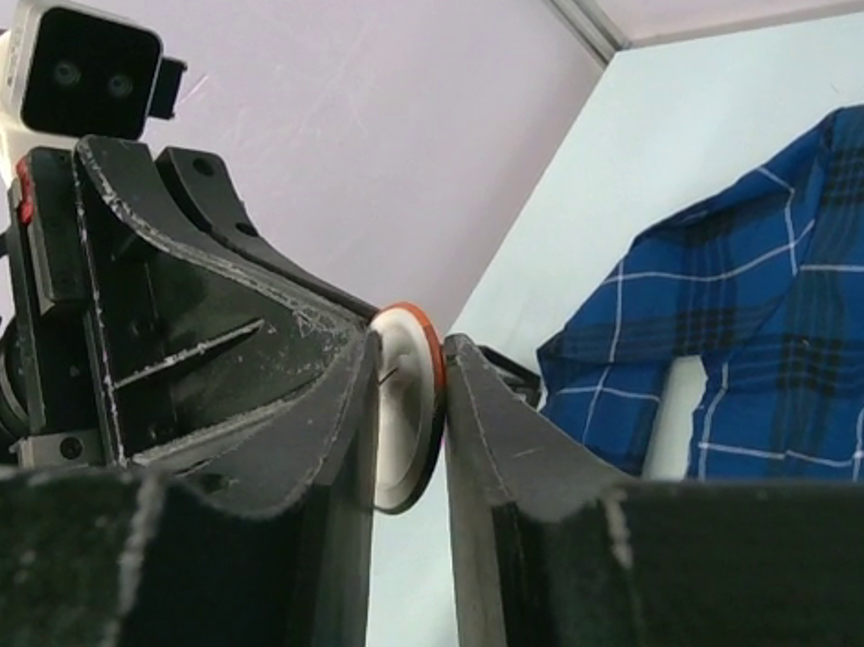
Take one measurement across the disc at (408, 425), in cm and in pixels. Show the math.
True span: about 4.0 cm
Endpoints: (406, 303), (410, 506)
Apparent span = sqrt((410 - 406)^2 + (506 - 303)^2) = 203 px
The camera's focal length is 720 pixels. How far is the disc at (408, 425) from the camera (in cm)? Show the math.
Depth = focal length * true span / apparent span = 720 * 4.0 / 203 = 14.2 cm
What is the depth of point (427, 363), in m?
0.137
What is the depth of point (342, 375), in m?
0.118
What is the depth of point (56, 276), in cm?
19.0
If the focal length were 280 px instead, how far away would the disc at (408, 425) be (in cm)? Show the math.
Depth = focal length * true span / apparent span = 280 * 4.0 / 203 = 5.5 cm
